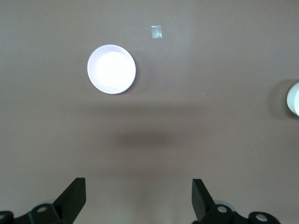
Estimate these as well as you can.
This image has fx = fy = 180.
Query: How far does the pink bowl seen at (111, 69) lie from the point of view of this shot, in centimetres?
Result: 48.7 centimetres
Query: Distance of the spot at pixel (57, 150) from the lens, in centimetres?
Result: 54.8 centimetres
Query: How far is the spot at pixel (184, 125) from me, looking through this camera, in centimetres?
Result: 53.0 centimetres
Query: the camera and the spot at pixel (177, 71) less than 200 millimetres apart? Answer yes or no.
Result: No
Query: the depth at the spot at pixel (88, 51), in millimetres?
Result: 478 millimetres
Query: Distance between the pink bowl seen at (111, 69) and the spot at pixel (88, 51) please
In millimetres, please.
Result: 77 millimetres
